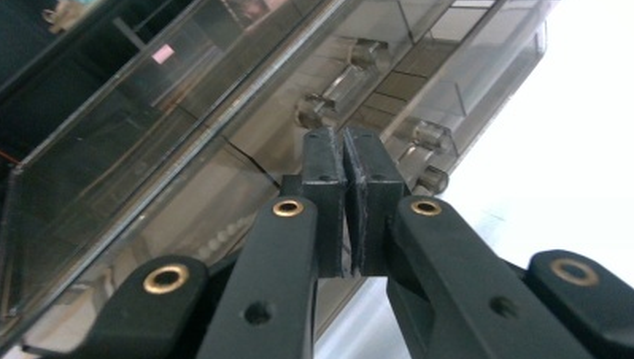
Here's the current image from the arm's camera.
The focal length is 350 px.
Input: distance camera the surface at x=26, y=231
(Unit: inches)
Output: approximately 5.2 inches
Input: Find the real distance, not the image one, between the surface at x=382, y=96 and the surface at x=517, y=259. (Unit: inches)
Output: approximately 3.3 inches
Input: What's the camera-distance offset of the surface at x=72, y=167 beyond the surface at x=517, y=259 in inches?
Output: approximately 1.8 inches
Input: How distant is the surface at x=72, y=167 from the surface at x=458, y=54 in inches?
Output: approximately 7.7 inches
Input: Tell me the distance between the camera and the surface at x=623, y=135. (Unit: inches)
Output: approximately 5.6 inches
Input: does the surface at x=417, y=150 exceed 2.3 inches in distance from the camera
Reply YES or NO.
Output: YES
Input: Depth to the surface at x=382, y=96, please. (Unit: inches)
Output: approximately 4.7 inches
